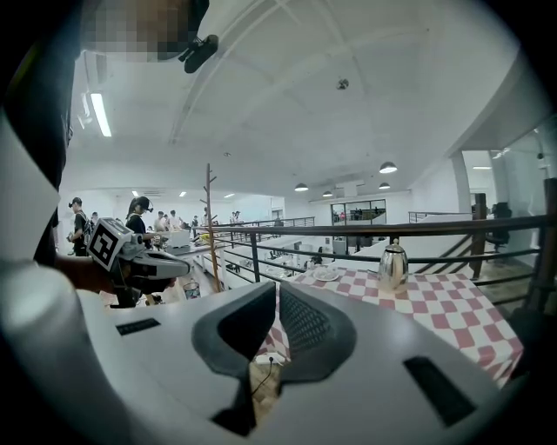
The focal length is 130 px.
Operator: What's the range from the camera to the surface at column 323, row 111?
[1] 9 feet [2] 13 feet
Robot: 1
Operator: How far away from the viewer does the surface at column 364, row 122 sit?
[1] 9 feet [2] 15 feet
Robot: 1
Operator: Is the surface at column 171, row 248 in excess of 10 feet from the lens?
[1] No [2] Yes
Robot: 1
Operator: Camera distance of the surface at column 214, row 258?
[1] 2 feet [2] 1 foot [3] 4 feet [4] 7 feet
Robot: 3
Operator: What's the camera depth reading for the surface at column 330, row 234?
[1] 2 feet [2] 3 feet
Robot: 2
